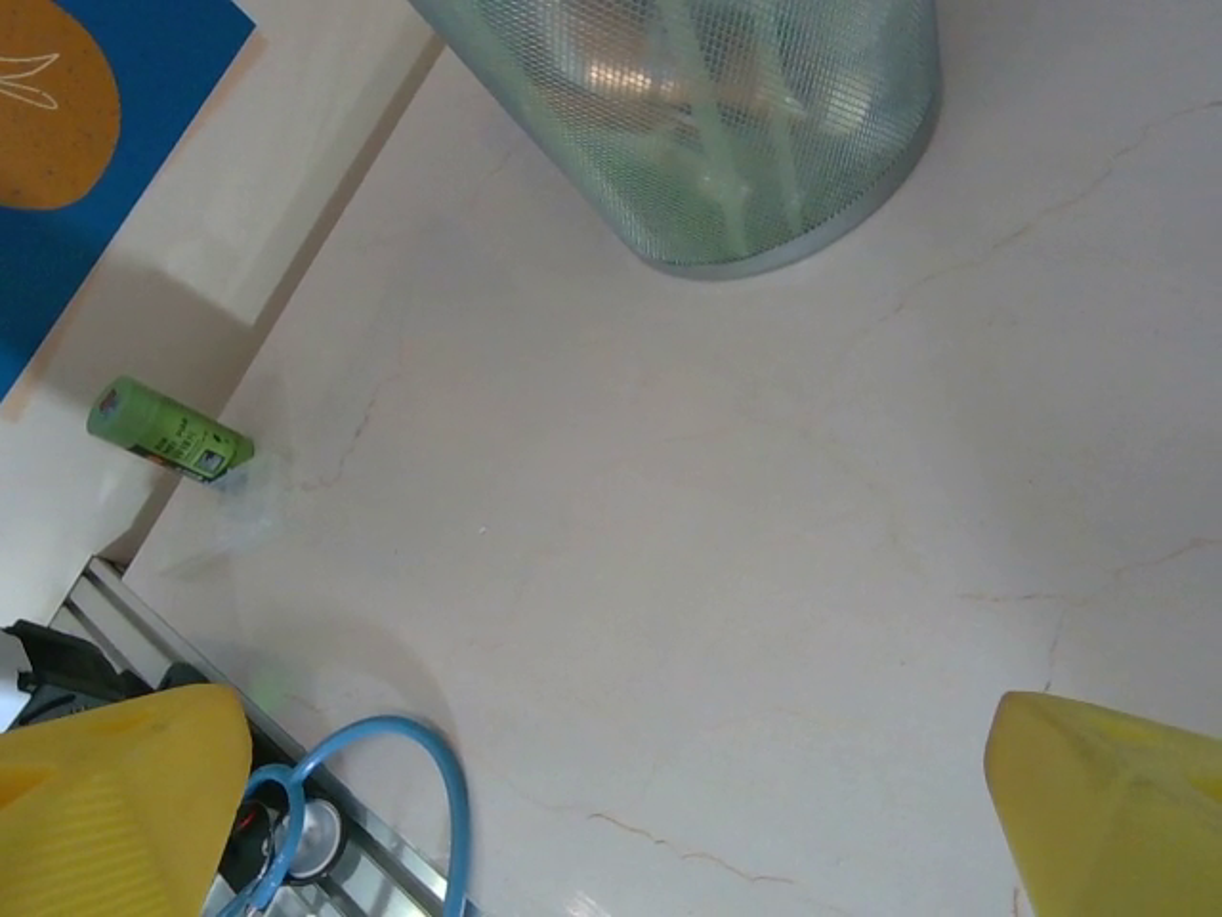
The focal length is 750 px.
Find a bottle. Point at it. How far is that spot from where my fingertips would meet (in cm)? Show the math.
Where the fingertips would meet: at (618, 727), depth ≈ 9.4 cm
Bottle: at (134, 415), depth ≈ 53.9 cm
Ahead = object depth - fingertip depth = 53.9 - 9.4 = 44.5 cm
Right of the fingertips ≈ -34.4 cm
Down from the fingertips ≈ -6.5 cm
Distance = √(ahead² + right² + down²) = √(44.5² + (-34.4)² + (-6.5)²) = 56.6 cm
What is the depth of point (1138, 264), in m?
0.325
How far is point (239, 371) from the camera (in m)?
0.739
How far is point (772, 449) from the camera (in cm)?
37.8
